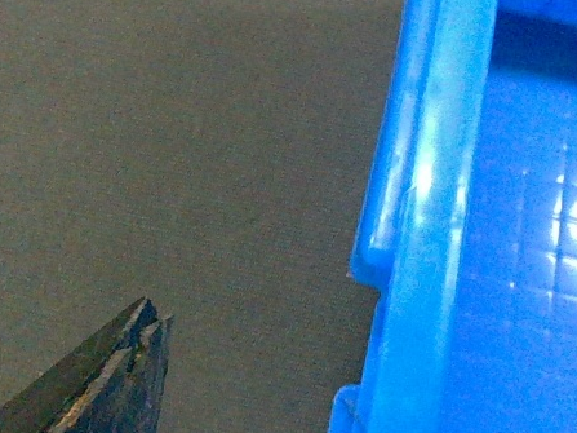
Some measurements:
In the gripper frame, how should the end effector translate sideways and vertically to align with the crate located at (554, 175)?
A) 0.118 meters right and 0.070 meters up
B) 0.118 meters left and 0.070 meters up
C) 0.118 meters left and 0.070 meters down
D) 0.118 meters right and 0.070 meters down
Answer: D)
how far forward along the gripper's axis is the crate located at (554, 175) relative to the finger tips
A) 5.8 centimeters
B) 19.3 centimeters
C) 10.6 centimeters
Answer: B)
